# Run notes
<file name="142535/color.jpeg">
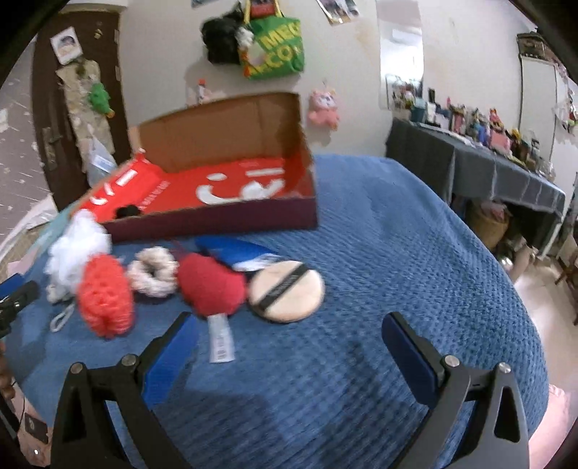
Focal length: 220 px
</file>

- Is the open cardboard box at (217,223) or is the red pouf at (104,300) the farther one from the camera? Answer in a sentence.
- The farther one is the open cardboard box.
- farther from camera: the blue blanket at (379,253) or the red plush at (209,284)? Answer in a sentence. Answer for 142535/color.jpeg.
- That would be the blue blanket.
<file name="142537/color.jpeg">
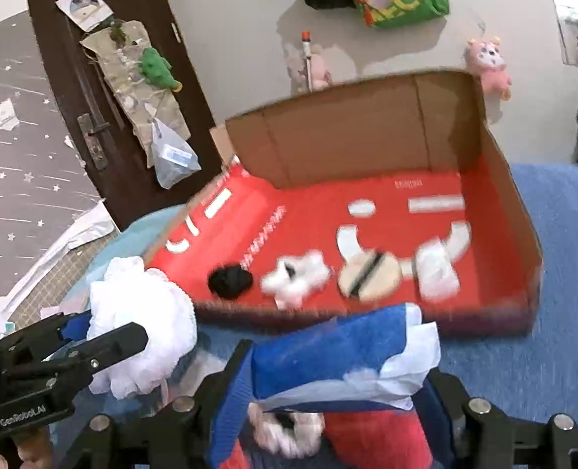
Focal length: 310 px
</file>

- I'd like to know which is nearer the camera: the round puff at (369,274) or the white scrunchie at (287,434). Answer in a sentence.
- The white scrunchie is closer.
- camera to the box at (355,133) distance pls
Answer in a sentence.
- Its depth is about 37.2 cm.
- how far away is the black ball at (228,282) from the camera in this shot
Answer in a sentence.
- Its depth is about 27.9 cm.
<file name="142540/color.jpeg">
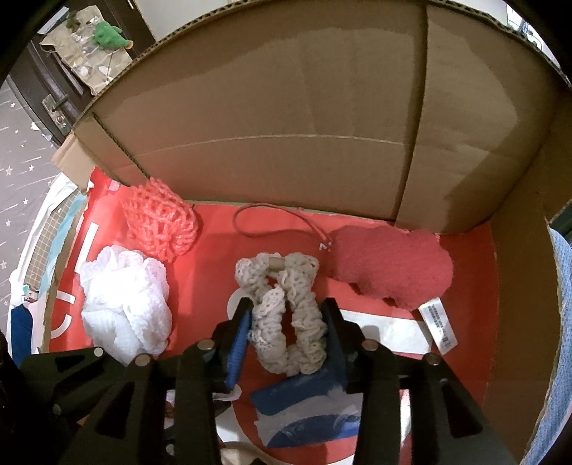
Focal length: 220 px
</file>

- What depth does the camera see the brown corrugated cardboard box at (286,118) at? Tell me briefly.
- 8.9 cm.
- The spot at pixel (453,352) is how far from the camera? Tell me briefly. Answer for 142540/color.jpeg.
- 8.9 cm from the camera.
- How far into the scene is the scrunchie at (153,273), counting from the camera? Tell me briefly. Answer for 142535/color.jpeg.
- Roughly 16.3 cm from the viewpoint.
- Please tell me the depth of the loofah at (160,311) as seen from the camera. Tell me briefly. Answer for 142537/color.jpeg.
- Maybe 17.8 cm.
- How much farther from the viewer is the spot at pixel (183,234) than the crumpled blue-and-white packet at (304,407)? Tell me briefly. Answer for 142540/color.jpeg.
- 5.8 cm farther.
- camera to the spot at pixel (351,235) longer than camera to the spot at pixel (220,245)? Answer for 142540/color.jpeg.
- no
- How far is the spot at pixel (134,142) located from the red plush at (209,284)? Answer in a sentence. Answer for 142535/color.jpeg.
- It's about 42.2 cm.
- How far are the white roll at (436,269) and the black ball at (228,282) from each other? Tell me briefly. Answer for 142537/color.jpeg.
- Straight line: 18.2 cm.
